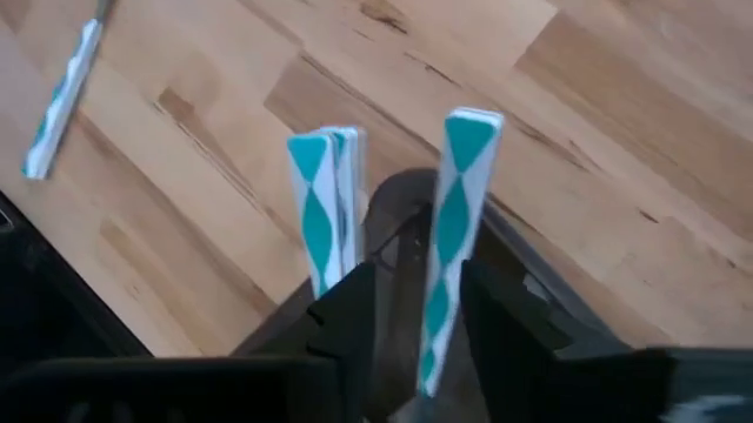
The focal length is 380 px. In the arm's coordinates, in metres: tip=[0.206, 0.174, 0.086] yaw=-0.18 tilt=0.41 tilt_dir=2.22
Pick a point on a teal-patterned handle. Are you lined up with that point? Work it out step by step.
Teal-patterned handle: at (447, 235)
Spot straight below the gripper: (429, 265)
Gap right in the picture ≈ 0.006 m
Gap up in the picture ≈ 0.011 m
Picture right, in the arm's axes = (cos(yaw), sin(yaw)) = (cos(-0.18), sin(-0.18)) = (0.984, -0.179)
Picture up, in the arm's axes = (-sin(yaw), cos(yaw)) = (0.179, 0.984)
Move = gap right × picture right + gap up × picture up = 0.006 × (0.984, -0.179) + 0.011 × (0.179, 0.984) = (0.008, 0.010) m
Target = tip + move = (0.206, 0.174) + (0.008, 0.010) = (0.214, 0.184) m
Length of the move = √(0.008² + 0.010²) = 0.013 m
Lined up (within 0.02 m)? 0.013 < 0.02, so yes
